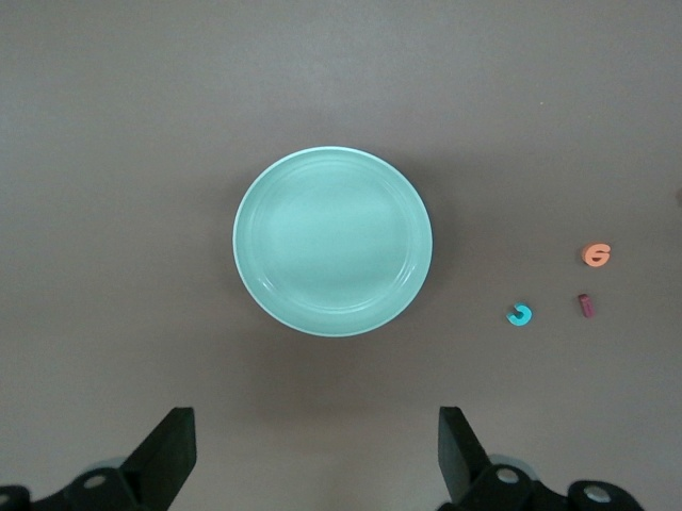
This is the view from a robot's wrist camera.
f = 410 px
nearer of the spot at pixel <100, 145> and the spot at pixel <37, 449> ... the spot at pixel <100, 145>
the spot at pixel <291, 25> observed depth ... 369 mm
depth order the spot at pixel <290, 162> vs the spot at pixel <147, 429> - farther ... the spot at pixel <147, 429>
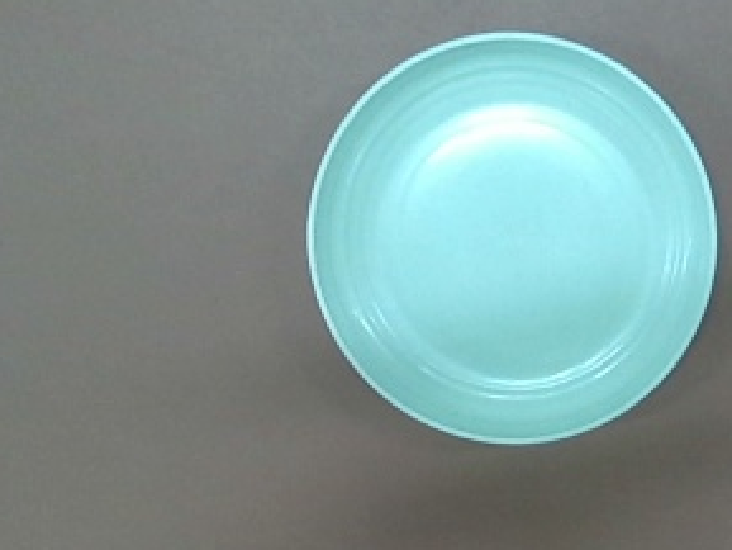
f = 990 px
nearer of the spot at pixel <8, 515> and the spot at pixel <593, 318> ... the spot at pixel <593, 318>
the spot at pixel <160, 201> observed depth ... 529 mm
